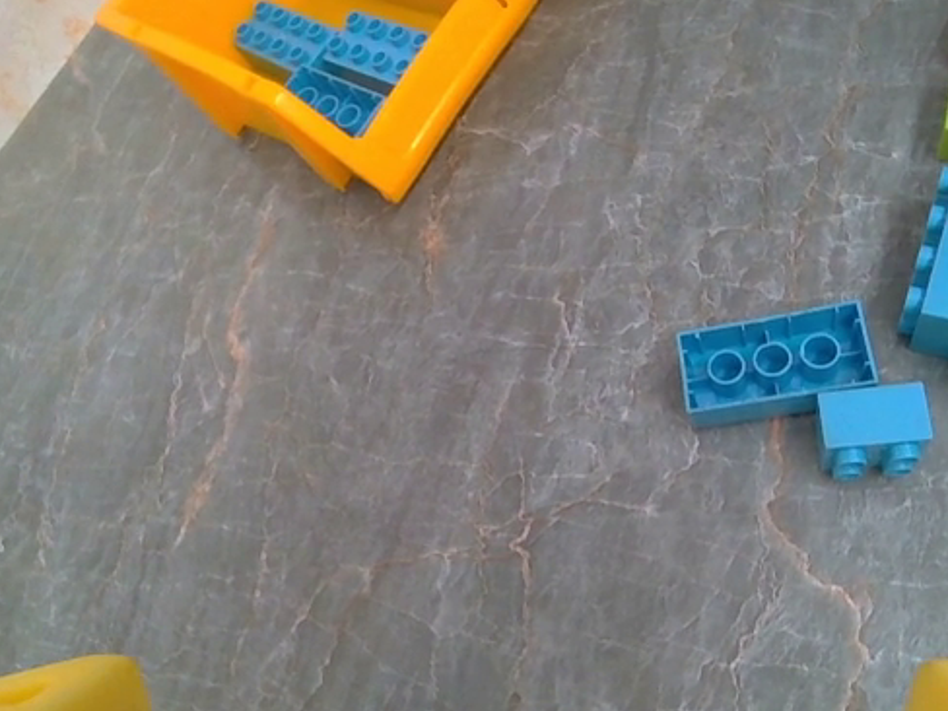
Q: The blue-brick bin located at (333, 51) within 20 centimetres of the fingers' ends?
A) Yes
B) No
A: B
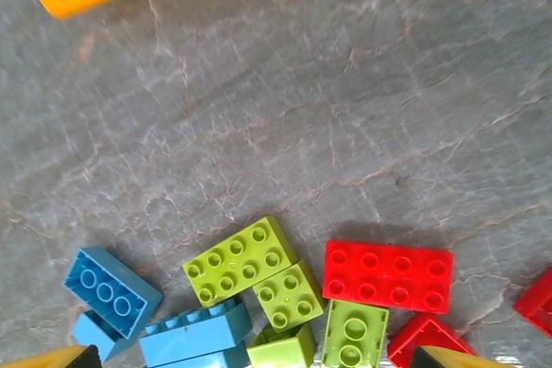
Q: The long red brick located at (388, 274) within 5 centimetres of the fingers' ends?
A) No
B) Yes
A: A
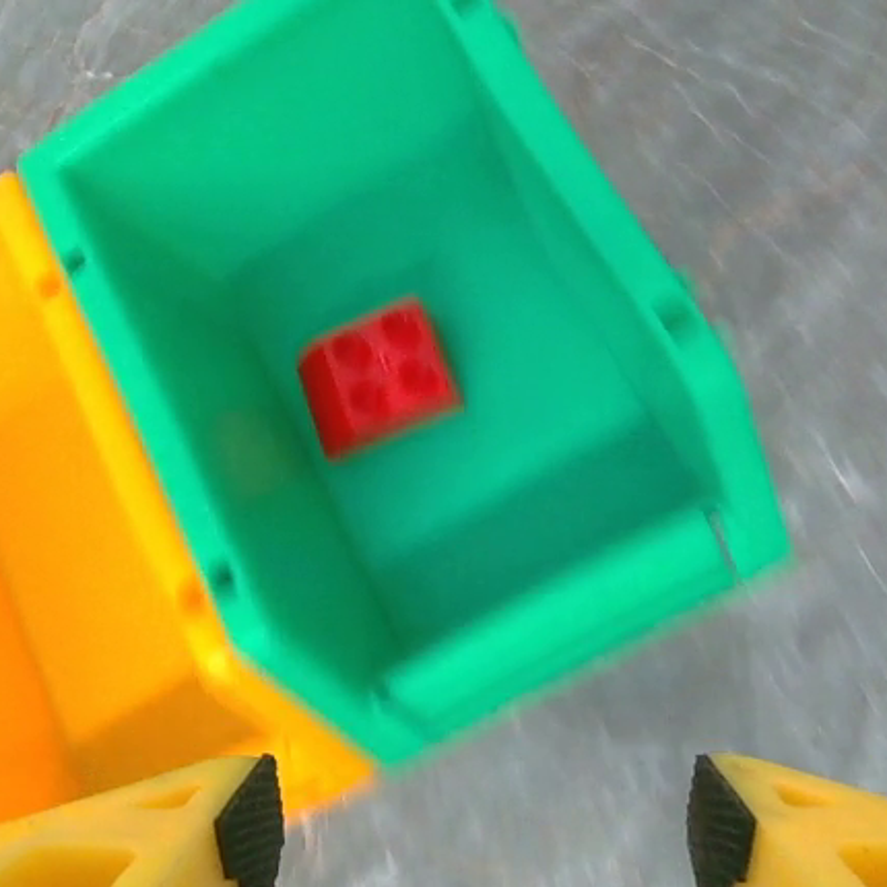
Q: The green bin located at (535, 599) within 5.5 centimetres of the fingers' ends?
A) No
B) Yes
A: A
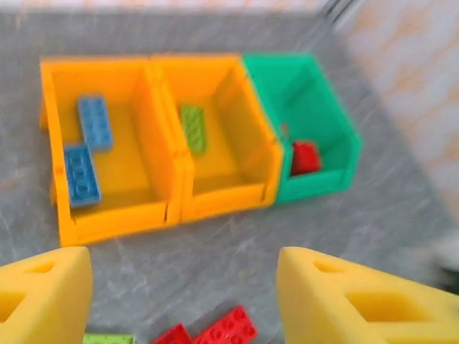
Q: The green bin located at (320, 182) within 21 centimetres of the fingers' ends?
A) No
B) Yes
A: A
